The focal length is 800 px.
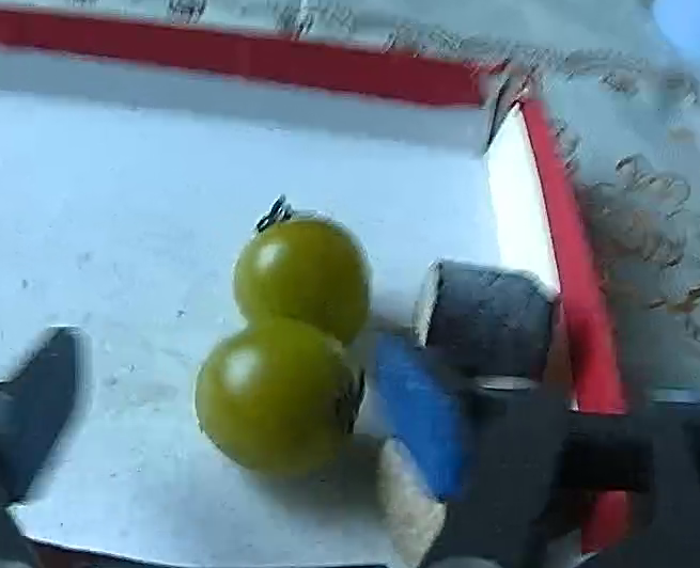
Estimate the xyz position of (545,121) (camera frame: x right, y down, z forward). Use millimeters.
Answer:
(64, -50, 248)

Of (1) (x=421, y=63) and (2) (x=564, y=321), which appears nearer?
(2) (x=564, y=321)

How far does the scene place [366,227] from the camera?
25.0 centimetres

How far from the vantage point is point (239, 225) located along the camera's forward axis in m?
0.241

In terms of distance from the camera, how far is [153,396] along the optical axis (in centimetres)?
19.1

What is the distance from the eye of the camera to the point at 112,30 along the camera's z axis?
0.860 feet

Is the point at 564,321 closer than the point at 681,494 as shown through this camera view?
No

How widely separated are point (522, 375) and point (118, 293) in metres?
0.109

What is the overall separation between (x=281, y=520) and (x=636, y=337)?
0.125m

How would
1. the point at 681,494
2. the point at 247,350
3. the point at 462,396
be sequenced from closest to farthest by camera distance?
the point at 681,494, the point at 462,396, the point at 247,350

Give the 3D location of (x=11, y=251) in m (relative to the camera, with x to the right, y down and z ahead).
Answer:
(-0.097, -0.008, 0.215)

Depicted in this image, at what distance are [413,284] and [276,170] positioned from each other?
0.208ft

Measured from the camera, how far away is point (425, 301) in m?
0.191

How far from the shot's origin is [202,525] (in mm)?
168

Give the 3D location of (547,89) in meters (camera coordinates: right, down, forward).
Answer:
(0.092, -0.086, 0.349)

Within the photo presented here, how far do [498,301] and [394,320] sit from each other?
0.150 feet

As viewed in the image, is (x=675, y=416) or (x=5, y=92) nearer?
(x=675, y=416)

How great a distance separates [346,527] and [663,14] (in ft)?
1.234

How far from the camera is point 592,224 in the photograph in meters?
0.278

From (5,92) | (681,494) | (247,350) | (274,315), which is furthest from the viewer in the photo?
(5,92)

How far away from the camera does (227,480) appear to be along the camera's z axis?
0.584 feet

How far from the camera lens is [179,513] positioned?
16.9 cm

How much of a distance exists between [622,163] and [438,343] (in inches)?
6.72
